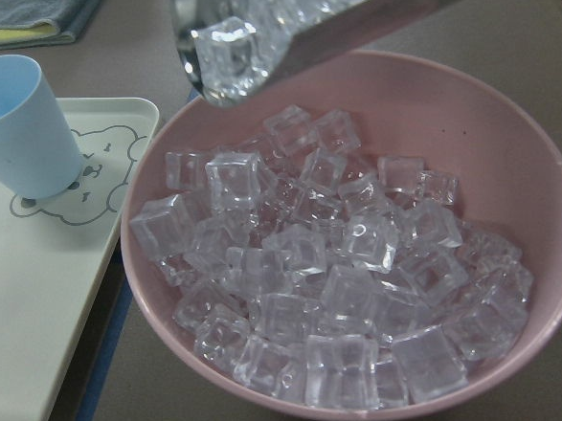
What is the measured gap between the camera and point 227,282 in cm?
20.7

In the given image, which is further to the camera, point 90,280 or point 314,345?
point 90,280

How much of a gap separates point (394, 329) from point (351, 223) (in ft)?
0.203

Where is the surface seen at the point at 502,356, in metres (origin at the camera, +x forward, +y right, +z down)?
(0.174, 0.087, 0.057)

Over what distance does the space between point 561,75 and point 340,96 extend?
225 millimetres

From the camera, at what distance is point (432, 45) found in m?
0.411

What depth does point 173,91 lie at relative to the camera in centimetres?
41.2

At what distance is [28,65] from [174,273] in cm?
20.1

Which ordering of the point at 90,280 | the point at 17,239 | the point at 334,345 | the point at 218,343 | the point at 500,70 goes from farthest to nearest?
the point at 500,70 → the point at 17,239 → the point at 90,280 → the point at 218,343 → the point at 334,345

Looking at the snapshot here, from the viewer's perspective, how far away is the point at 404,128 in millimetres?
272

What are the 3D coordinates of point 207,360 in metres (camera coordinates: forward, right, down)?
(0.175, -0.029, 0.059)

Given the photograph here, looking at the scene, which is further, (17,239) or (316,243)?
(17,239)

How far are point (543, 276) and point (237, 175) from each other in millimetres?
149

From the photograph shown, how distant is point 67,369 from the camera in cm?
25.9

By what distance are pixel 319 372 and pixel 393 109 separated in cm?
16.8

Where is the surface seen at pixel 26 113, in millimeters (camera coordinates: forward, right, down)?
(285, -162, -62)

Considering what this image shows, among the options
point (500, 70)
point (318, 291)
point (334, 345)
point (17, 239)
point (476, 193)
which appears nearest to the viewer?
point (334, 345)

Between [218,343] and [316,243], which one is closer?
[218,343]

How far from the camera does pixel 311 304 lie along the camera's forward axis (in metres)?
0.203

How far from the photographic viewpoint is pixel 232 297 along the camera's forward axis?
0.672 ft

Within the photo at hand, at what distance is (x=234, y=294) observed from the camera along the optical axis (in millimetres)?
205

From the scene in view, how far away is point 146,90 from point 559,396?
1.280ft

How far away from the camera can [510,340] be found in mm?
177
